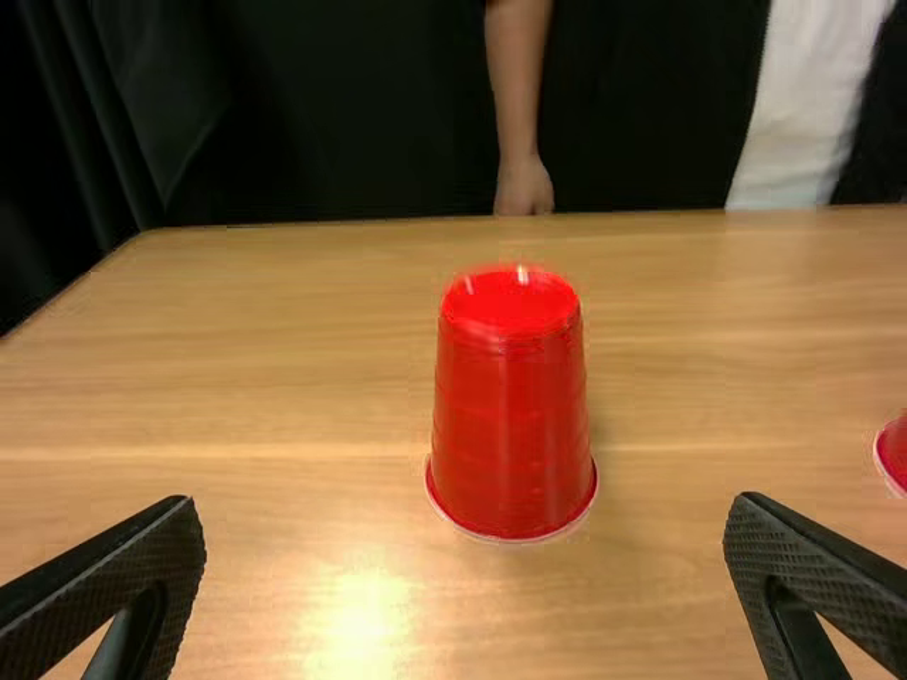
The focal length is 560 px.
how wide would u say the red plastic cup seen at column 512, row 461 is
The estimated width of the red plastic cup seen at column 512, row 461 is 6.9 cm.
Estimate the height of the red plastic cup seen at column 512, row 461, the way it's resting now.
The red plastic cup seen at column 512, row 461 stands 11.3 cm high.
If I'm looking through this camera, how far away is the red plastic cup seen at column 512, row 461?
The z-distance from the camera to the red plastic cup seen at column 512, row 461 is 25.0 cm.
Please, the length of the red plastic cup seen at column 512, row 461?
The longest side of the red plastic cup seen at column 512, row 461 is approximately 13.3 cm.
